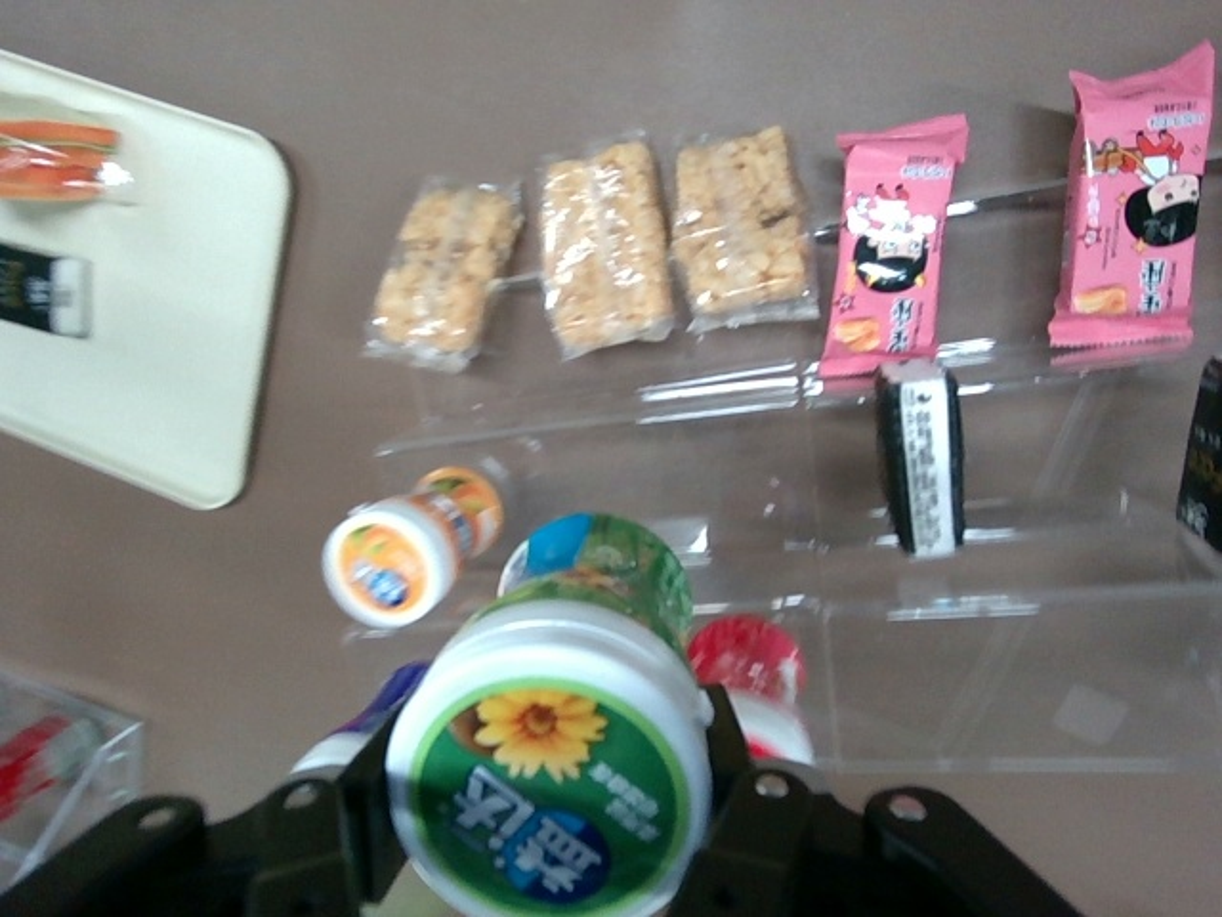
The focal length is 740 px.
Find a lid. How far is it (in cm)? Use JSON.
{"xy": [548, 755], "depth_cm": 11.5}
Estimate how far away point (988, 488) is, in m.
0.422
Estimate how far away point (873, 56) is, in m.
0.386
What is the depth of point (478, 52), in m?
0.429
